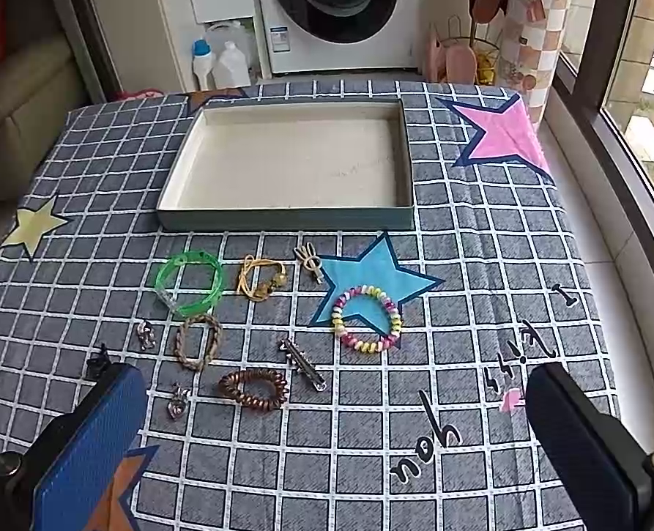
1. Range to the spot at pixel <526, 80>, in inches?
45
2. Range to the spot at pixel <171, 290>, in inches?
18
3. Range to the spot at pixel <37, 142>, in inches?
48
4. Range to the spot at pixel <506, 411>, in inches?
14
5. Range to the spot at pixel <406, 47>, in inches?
61
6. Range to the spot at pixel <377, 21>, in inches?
51
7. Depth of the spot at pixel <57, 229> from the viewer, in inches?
21
